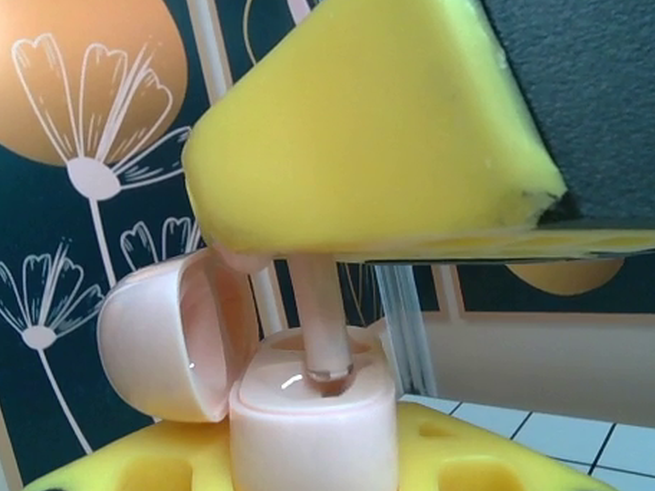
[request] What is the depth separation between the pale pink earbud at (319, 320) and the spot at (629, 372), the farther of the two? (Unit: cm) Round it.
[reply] around 66 centimetres
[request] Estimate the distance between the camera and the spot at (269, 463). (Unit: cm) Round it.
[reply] around 6 centimetres
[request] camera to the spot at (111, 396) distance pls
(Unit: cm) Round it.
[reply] around 56 centimetres
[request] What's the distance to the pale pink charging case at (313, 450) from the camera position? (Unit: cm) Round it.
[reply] around 6 centimetres
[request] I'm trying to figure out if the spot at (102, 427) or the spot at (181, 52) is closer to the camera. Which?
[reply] the spot at (102, 427)
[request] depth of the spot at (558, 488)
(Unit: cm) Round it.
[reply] around 7 centimetres
